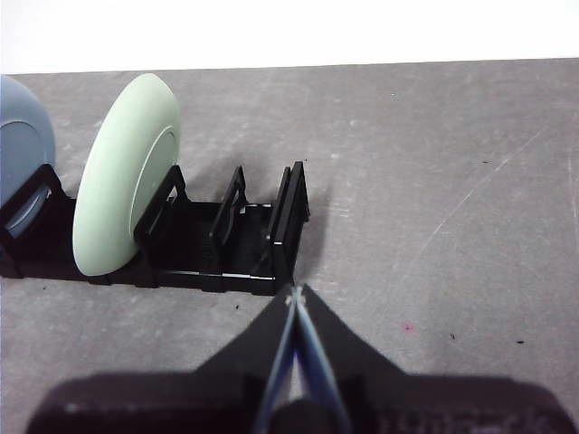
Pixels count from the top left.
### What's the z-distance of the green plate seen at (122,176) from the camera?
about 12.4 inches

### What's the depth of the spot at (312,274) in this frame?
about 16.3 inches

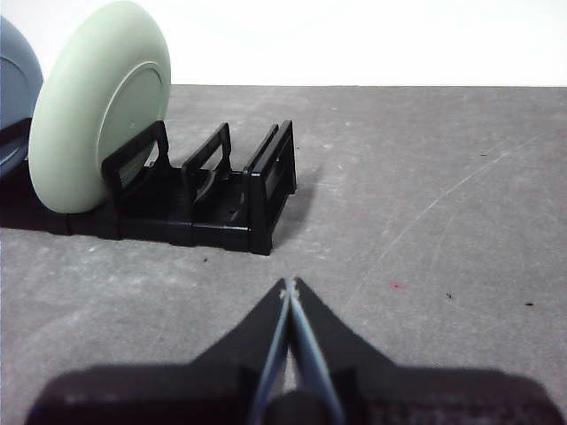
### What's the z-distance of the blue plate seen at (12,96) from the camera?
about 16.6 inches

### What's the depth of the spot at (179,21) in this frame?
about 30.1 inches

